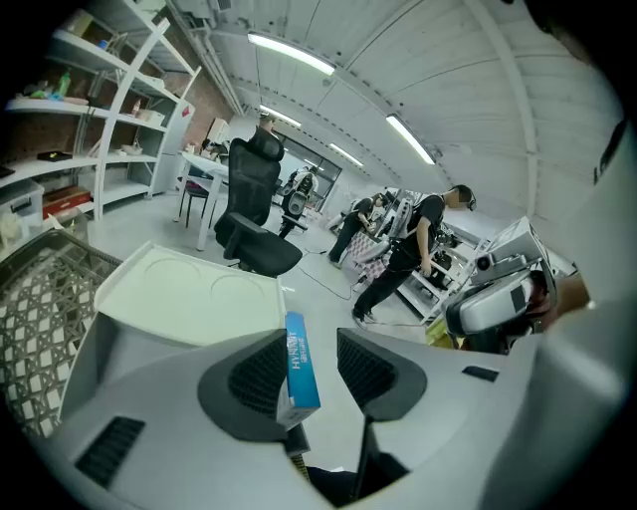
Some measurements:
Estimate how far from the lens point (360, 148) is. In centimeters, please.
372.2 centimeters

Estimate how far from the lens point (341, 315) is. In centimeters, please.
152.1 centimeters

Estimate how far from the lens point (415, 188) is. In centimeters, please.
420.7 centimeters

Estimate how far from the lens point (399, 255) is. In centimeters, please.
126.5 centimeters

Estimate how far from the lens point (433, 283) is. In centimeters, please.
327.0 centimeters

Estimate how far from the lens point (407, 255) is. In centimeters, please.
122.0 centimeters

